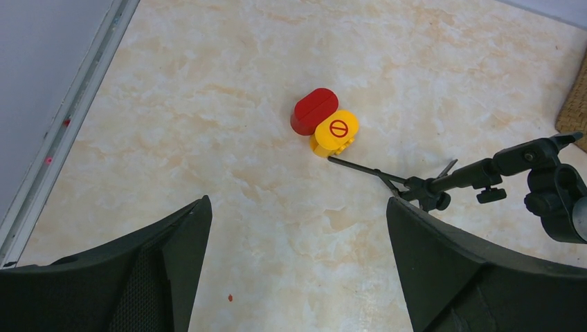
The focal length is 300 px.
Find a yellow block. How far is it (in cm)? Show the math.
Position in the image: (333, 137)
Edges: (313, 151), (356, 117)
Size in pixels = sqrt((356 - 313)^2 + (151 - 117)^2) = 55 px
True size: about 6.8 cm
Distance from the camera = focal length * true size / size in pixels = 300 * 6.8 / 55 = 37.1 cm
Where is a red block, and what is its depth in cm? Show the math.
Position in the image: (316, 106)
Edges: (293, 129), (332, 91)
Size in pixels = sqrt((332 - 293)^2 + (129 - 91)^2) = 54 px
True size: about 6.9 cm
Distance from the camera = focal length * true size / size in pixels = 300 * 6.9 / 54 = 38.3 cm
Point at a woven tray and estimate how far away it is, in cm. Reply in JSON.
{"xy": [571, 121], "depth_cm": 47.6}
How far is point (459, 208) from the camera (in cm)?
40.7
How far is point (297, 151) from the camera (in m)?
0.387
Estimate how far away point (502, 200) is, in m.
0.423
